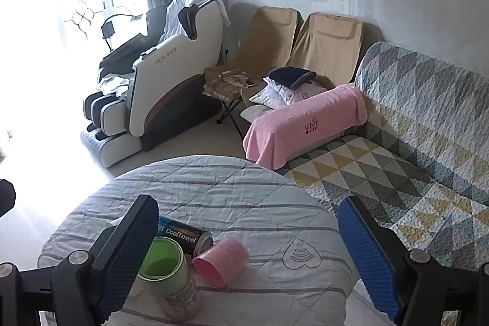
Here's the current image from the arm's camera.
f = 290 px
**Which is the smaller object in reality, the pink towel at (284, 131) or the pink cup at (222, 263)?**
The pink cup.

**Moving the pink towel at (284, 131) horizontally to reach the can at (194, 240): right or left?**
Left.

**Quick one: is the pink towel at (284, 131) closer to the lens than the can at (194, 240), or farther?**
Farther.

